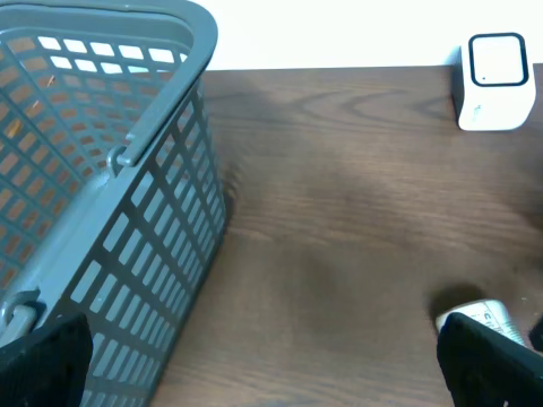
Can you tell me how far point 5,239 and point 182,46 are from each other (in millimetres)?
343

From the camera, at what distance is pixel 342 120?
1.924 ft

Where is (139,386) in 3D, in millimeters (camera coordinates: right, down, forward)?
(-131, 181, 358)

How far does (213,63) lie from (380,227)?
43.7 centimetres

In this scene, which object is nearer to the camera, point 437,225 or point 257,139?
point 437,225

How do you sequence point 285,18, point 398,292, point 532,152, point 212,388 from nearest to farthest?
1. point 212,388
2. point 398,292
3. point 532,152
4. point 285,18

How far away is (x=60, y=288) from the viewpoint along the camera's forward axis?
0.180m

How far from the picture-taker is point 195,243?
0.383 m

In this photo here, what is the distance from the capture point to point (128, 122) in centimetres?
44.8

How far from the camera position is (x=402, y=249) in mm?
460

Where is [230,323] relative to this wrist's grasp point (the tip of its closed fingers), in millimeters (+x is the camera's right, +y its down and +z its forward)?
(-46, 110, 342)

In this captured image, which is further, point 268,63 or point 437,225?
point 268,63

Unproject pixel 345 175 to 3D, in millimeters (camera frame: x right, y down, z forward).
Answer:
(106, -40, 530)

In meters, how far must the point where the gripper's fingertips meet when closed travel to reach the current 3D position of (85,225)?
0.146

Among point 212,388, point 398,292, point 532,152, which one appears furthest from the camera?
point 532,152

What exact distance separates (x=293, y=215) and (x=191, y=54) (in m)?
0.286

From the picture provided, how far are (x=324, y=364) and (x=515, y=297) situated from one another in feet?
0.741

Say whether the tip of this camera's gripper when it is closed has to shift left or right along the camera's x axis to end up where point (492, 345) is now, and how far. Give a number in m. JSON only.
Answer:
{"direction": "right", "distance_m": 0.050}

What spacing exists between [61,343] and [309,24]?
2.019 ft

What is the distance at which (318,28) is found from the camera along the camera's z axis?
599 millimetres

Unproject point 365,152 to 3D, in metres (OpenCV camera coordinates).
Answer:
(0.139, -0.076, 0.547)

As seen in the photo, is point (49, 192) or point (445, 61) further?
point (445, 61)

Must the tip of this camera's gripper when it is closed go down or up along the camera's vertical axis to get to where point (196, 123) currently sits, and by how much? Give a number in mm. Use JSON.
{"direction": "up", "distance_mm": 102}

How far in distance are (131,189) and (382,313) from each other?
0.323m

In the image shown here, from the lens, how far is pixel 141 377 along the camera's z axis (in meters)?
0.353

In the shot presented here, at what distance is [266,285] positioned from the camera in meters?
0.457

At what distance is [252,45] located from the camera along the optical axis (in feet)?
2.111
